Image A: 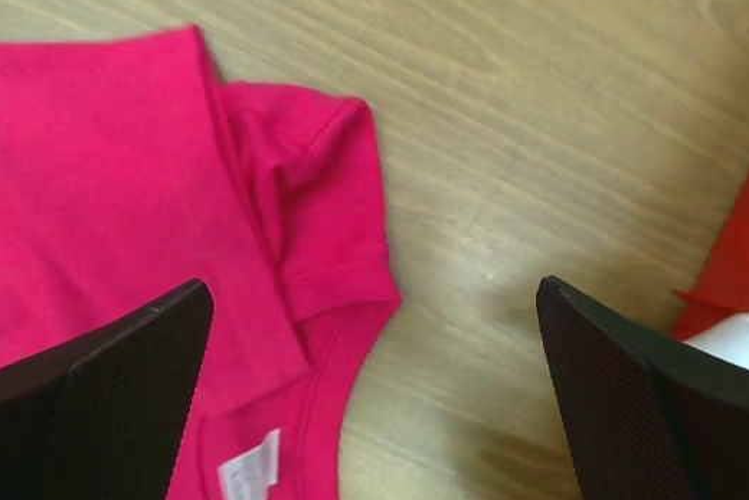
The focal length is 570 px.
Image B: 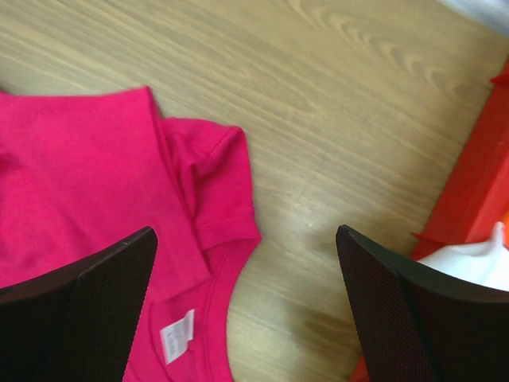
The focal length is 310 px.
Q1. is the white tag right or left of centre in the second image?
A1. left

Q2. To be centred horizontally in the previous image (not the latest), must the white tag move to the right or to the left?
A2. right

